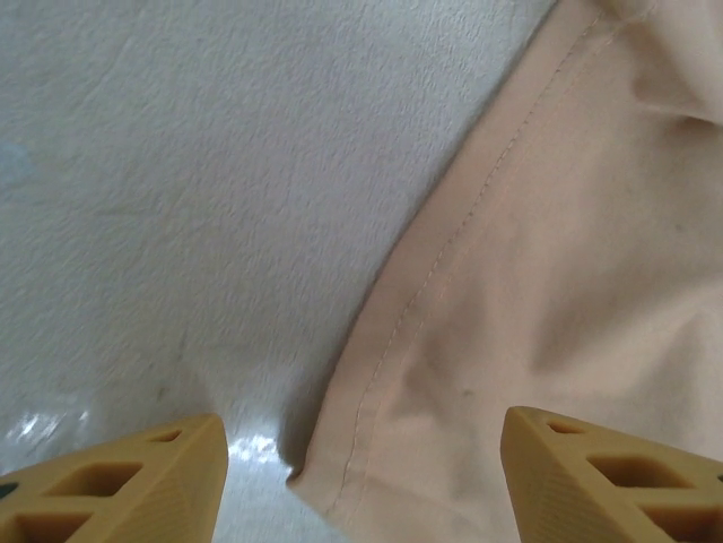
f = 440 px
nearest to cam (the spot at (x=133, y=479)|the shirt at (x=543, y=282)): The spot at (x=133, y=479)
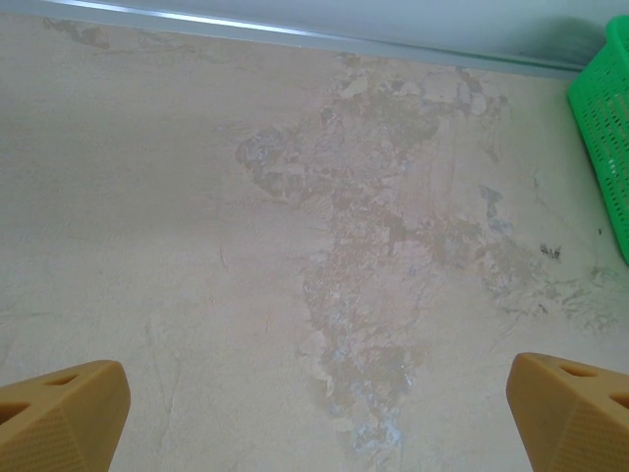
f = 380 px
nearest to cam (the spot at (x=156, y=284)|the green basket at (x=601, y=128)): The spot at (x=156, y=284)
